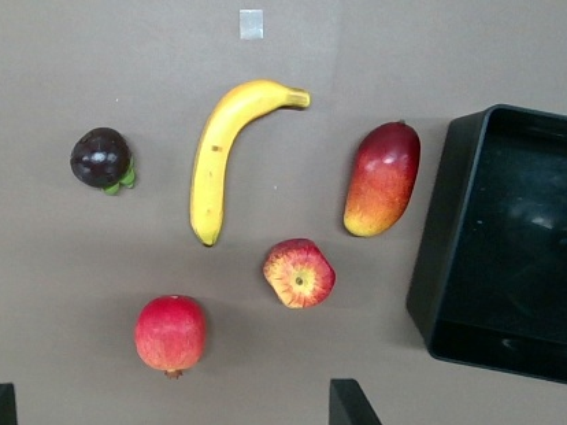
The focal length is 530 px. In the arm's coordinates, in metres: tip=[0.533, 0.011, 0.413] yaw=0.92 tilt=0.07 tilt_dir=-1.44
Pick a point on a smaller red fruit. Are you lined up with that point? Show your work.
Smaller red fruit: pixel (170, 326)
Going straight down, the gripper lands at: (218, 201)
Gap right in the picture: about -0.050 m
Gap up in the picture: about -0.123 m
Picture right, in the arm's axes = (cos(yaw), sin(yaw)) = (cos(0.92), sin(0.92)) = (0.606, 0.796)
Picture up, in the arm's axes = (-sin(yaw), cos(yaw)) = (-0.796, 0.606)
Move = gap right * picture right + gap up * picture up = -0.050 * (0.606, 0.796) + (-0.123) * (-0.796, 0.606) = (0.068, -0.114) m
Target = tip + move = (0.533, 0.011) + (0.068, -0.114) = (0.601, -0.103) m
Length of the move = sqrt(0.068^2 + (-0.114)^2) = 0.133 m
Lined up (within 0.02 m)? 0.133 >= 0.02, so no
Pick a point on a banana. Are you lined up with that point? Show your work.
Banana: pixel (255, 98)
Going straight down, the gripper lands at: (218, 201)
Gap right in the picture: about 0.040 m
Gap up in the picture: about 0.104 m
Picture right, in the arm's axes = (cos(yaw), sin(yaw)) = (cos(0.92), sin(0.92)) = (0.606, 0.796)
Picture up, in the arm's axes = (-sin(yaw), cos(yaw)) = (-0.796, 0.606)
Move = gap right * picture right + gap up * picture up = 0.040 * (0.606, 0.796) + 0.104 * (-0.796, 0.606) = (-0.059, 0.095) m
Target = tip + move = (0.533, 0.011) + (-0.059, 0.095) = (0.474, 0.106) m
Length of the move = sqrt((-0.059)^2 + 0.095^2) = 0.112 m
Lined up (within 0.02 m)? 0.112 >= 0.02, so no
